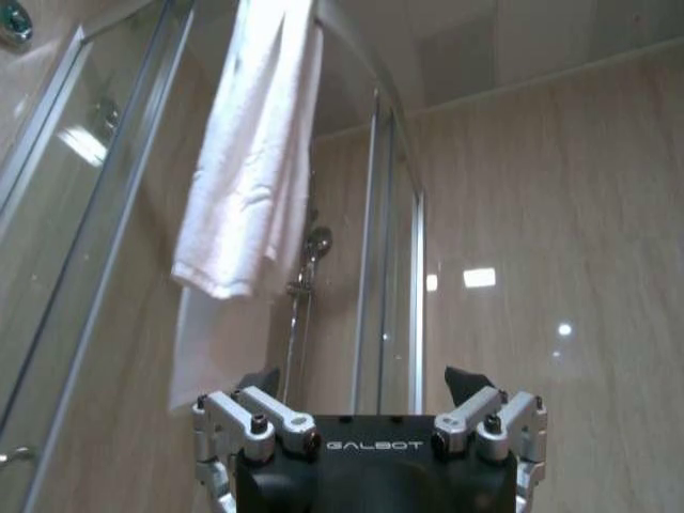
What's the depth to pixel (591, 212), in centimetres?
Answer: 107.8 centimetres
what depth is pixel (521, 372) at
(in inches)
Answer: 39.0 inches
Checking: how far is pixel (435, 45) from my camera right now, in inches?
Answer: 51.6 inches
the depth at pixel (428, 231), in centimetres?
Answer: 129.4 centimetres
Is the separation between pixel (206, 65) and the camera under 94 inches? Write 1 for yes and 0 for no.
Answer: 1
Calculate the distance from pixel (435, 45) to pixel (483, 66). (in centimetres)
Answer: 20.3 centimetres
